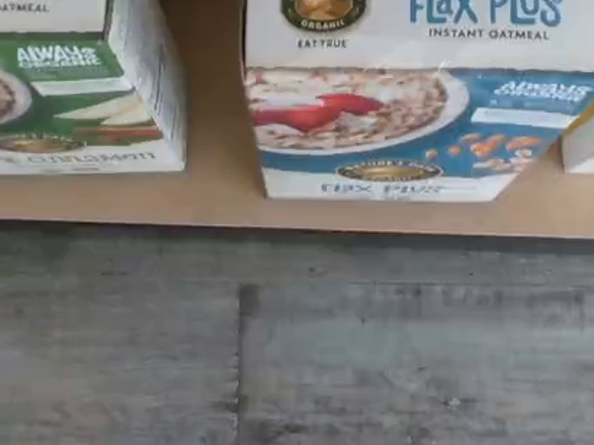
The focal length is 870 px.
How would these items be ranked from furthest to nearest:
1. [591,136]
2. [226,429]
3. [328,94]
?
[226,429] > [591,136] > [328,94]

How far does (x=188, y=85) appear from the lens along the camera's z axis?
19.96 inches

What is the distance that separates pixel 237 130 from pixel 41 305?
186 millimetres

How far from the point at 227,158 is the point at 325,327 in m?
0.135

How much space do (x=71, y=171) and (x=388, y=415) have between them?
0.248 meters

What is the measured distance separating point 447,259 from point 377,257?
0.044 metres

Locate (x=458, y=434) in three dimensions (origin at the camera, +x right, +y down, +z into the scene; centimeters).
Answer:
(10.1, 13.2, 55.2)

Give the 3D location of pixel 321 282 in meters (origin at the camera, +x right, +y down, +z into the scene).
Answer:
(0.016, 0.039, 0.567)

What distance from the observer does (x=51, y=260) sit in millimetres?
575

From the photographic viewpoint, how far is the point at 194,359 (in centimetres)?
56.3

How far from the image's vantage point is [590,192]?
0.497 metres

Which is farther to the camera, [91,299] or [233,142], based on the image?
[91,299]

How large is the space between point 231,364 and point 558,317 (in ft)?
0.686

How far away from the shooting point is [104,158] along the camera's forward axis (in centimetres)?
45.3

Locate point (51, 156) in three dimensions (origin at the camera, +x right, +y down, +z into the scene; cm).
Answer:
(-12.7, -3.4, 44.5)

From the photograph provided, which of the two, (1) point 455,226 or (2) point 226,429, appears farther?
(2) point 226,429

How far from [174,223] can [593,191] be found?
0.775 ft

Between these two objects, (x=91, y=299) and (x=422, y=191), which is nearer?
(x=422, y=191)

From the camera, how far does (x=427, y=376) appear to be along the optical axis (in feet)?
1.827

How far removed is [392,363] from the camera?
0.558 m

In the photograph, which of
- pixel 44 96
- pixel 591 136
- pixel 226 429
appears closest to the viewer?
pixel 44 96

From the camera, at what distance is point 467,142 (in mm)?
370

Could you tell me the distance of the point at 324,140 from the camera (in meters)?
0.372
